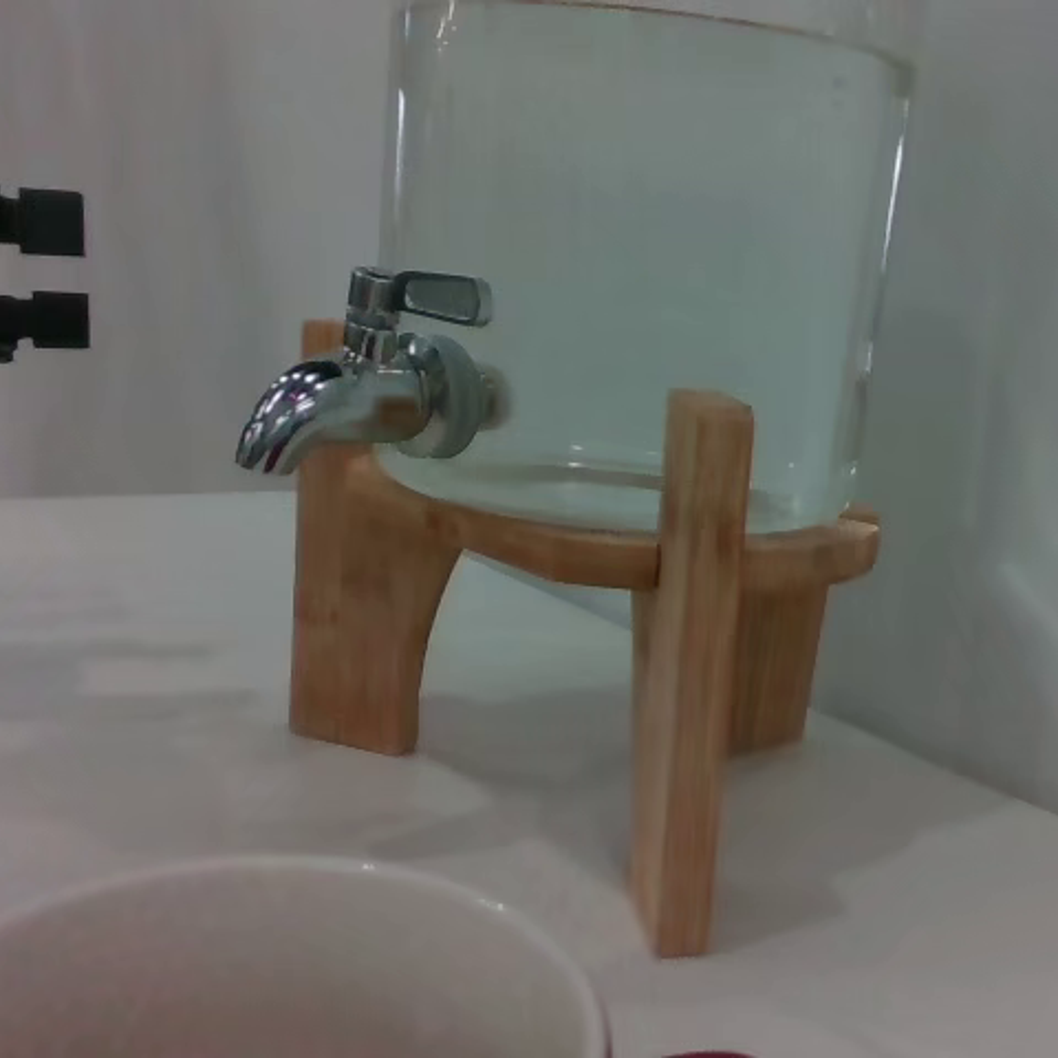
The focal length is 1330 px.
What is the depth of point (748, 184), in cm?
34.5
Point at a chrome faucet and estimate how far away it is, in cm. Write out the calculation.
Pixel: (393, 386)
Endpoints: (358, 269), (366, 441)
Apparent span = sqrt((366 - 358)^2 + (441 - 269)^2) = 172 px
True span ≈ 4.3 cm
Distance from the camera = focal length * true span / apparent span = 1330 * 4.3 / 172 = 33.2 cm
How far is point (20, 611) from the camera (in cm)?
56.8
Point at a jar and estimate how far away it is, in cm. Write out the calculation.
Pixel: (664, 175)
Endpoints: (382, 258), (882, 266)
Apparent span = sqrt((882 - 382)^2 + (266 - 258)^2) = 500 px
True span ≈ 14.0 cm
Distance from the camera = focal length * true span / apparent span = 1330 * 14.0 / 500 = 37.2 cm
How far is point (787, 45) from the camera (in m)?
0.338
